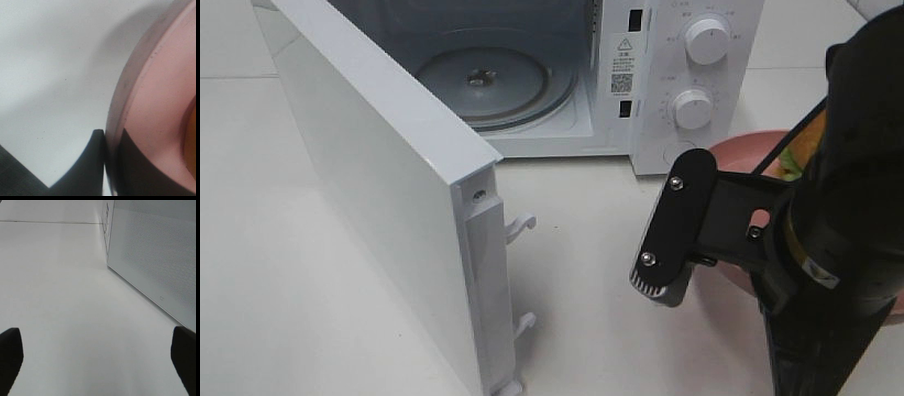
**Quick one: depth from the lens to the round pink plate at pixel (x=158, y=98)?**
12.5 centimetres

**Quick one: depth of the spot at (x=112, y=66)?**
22.8 centimetres

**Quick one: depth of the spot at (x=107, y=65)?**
22.4 centimetres

